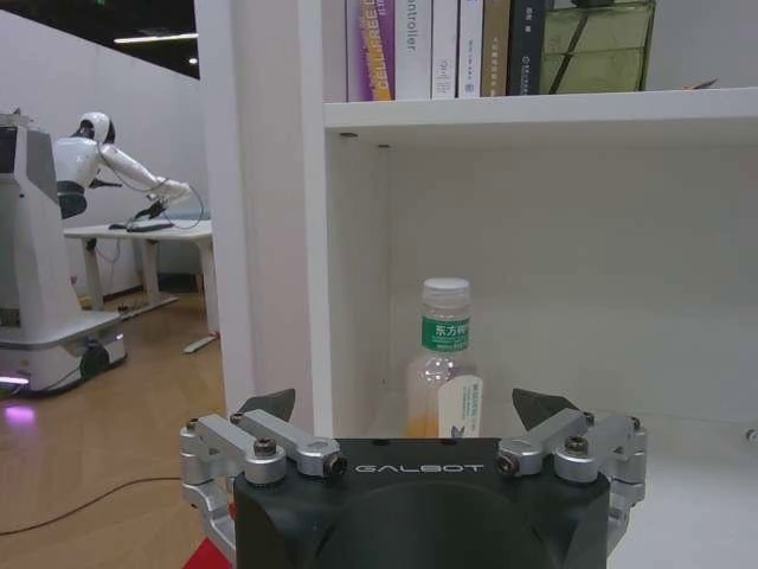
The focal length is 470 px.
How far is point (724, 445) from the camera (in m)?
0.51
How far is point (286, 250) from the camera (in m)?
0.66
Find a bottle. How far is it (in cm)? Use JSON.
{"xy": [443, 360], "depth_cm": 39.3}
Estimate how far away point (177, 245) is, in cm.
421.4
